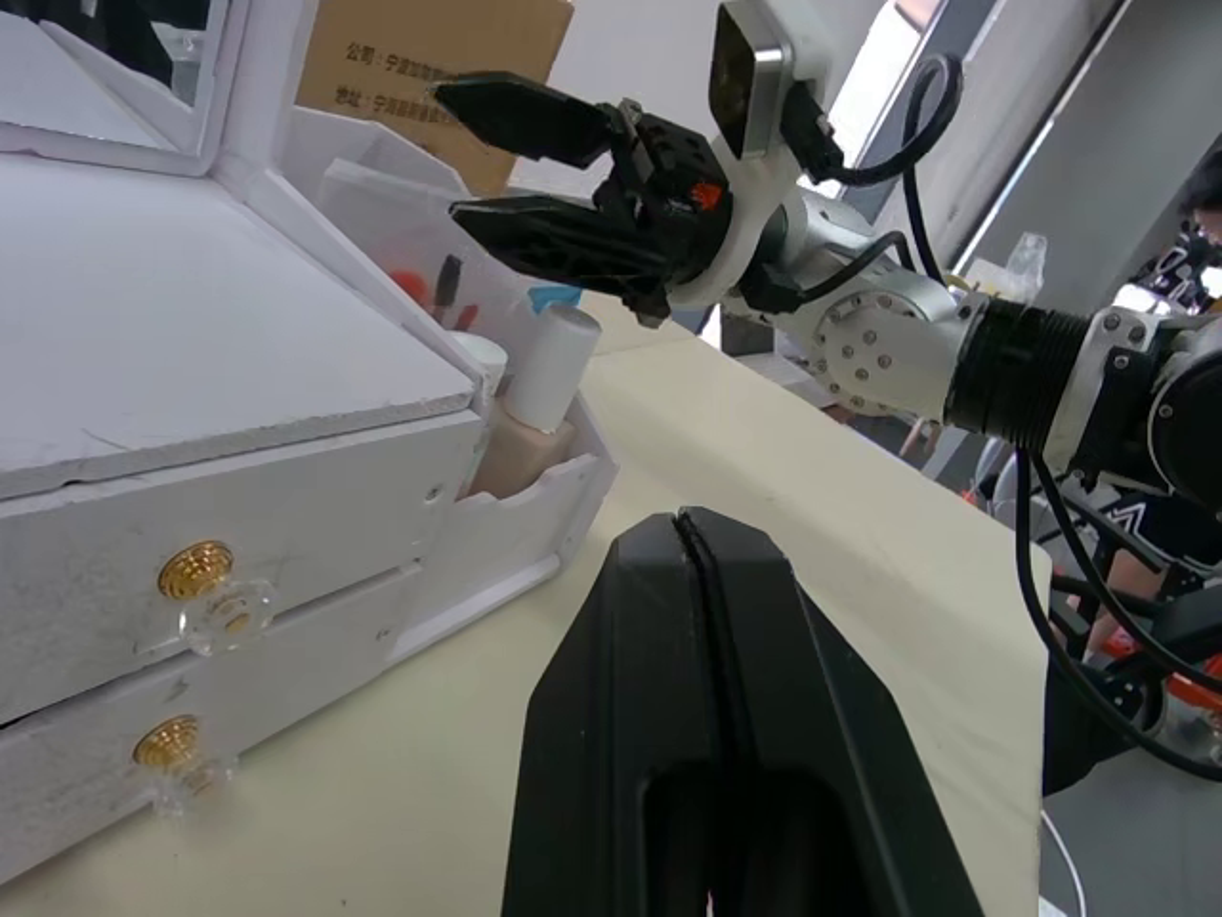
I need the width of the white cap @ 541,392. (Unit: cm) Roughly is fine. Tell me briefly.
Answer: The white cap @ 541,392 is approximately 2 centimeters in width.
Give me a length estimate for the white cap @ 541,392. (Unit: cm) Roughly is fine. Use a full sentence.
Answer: The maximum extent of the white cap @ 541,392 is roughly 5 centimeters.
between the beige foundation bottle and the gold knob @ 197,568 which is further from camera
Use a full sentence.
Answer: Of the beige foundation bottle and the gold knob @ 197,568, the one farther from the camera is the beige foundation bottle.
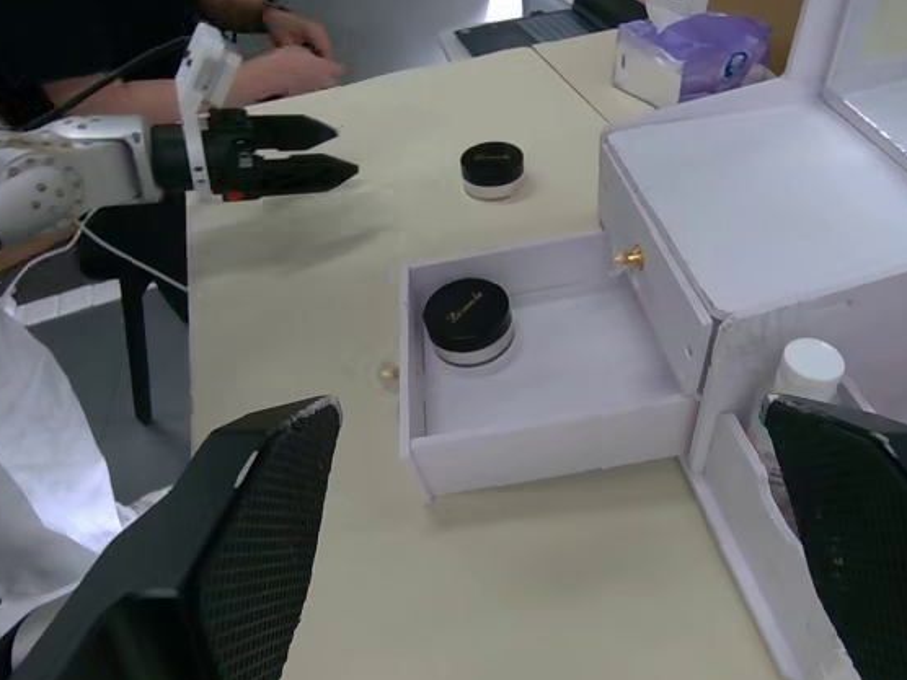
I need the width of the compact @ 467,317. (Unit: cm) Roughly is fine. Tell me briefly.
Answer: The compact @ 467,317 is approximately 5 centimeters in width.
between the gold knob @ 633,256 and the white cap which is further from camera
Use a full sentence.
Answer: Of the gold knob @ 633,256 and the white cap, the one farther from the camera is the gold knob.
